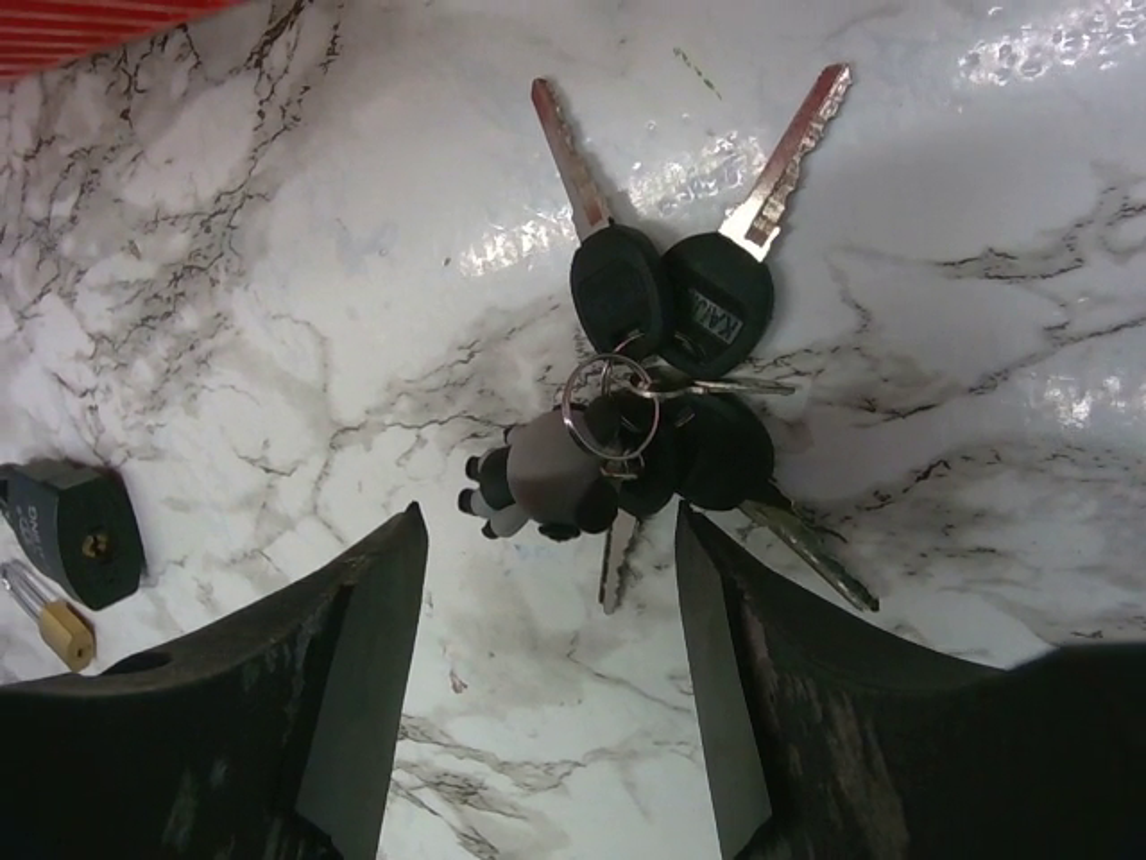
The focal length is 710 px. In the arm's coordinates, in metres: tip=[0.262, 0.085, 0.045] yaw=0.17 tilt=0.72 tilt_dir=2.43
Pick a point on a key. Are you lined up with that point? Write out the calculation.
Key: pixel (631, 404)
Spot straight below the gripper: (554, 523)
Error right in the picture ≈ 0.009 m
Error up in the picture ≈ 0.023 m
Picture right, in the arm's axes = (cos(yaw), sin(yaw)) = (cos(0.17), sin(0.17)) = (0.986, 0.169)
Picture up, in the arm's axes = (-sin(yaw), cos(yaw)) = (-0.169, 0.986)
Move = error right × picture right + error up × picture up = 0.009 × (0.986, 0.169) + 0.023 × (-0.169, 0.986) = (0.005, 0.024) m
Goal = tip + move = (0.262, 0.085) + (0.005, 0.024) = (0.267, 0.109) m
Distance to move = √(0.005² + 0.024²) = 0.025 m
Lined up (within 0.02 m)? 0.025 ≥ 0.02, so no
